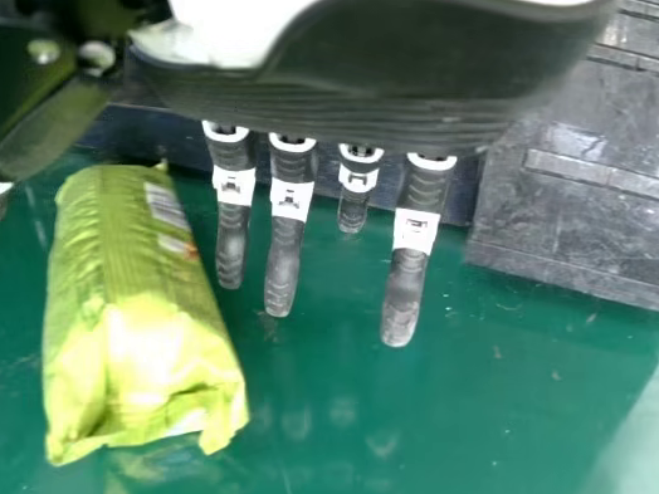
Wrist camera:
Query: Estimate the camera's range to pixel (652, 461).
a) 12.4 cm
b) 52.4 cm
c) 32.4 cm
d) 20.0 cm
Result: a
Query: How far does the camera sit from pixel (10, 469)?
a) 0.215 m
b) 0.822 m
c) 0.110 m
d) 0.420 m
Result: c
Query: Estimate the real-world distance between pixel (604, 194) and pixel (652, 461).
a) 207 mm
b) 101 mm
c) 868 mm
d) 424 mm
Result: b
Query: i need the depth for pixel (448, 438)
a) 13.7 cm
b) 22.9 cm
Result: a
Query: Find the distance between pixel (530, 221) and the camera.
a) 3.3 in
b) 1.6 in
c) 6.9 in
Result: c
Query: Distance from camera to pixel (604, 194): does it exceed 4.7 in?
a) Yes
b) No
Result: a
